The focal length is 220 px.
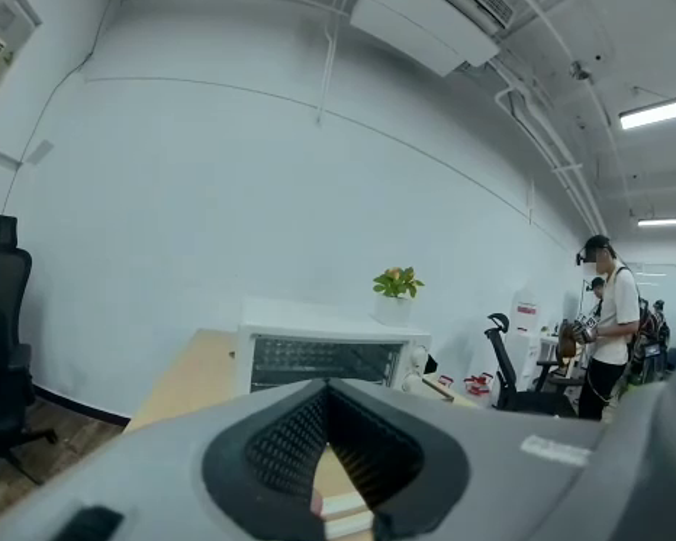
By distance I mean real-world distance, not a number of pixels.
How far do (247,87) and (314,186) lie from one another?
0.760 m

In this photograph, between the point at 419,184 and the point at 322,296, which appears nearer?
the point at 322,296

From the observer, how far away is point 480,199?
1.732m

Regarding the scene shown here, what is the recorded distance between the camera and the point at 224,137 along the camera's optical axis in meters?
1.005

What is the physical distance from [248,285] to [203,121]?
0.966 metres

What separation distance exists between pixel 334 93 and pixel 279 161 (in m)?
0.657

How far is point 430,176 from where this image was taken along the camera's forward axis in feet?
4.948

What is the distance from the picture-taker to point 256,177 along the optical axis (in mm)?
1080

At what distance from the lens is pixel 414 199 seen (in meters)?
1.451

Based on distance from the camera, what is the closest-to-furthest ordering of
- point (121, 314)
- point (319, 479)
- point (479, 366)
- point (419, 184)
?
point (319, 479), point (121, 314), point (419, 184), point (479, 366)

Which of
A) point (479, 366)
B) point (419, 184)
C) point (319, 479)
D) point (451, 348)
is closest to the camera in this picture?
point (319, 479)

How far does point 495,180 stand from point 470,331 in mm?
1454

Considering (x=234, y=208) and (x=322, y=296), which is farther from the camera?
(x=322, y=296)

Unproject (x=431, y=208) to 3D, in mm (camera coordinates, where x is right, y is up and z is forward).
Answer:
(680, 451, 1510)

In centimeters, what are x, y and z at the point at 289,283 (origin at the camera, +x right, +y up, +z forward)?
(-26.2, -7.1, 115.9)

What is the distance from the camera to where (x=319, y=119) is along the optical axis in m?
1.200

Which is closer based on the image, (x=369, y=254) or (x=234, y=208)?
(x=234, y=208)

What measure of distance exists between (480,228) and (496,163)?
82.0cm

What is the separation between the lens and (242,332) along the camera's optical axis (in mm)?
331

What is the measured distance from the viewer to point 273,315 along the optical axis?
40.9 centimetres

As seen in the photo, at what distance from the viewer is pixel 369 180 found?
1.323 metres

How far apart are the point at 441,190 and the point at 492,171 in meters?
0.844

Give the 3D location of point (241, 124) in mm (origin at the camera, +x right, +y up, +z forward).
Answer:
(-530, 836, 1036)
